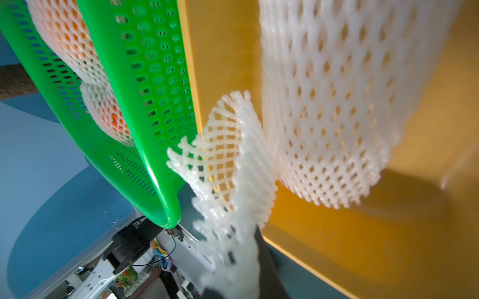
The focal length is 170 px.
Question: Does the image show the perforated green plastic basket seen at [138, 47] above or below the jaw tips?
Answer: above

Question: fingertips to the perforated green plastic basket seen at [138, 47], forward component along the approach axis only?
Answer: 0.036 m

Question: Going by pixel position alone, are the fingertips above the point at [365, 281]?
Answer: yes

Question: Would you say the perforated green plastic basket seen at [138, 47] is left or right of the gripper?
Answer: left

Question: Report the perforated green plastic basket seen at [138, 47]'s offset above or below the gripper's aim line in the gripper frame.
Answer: up by 0.089 m

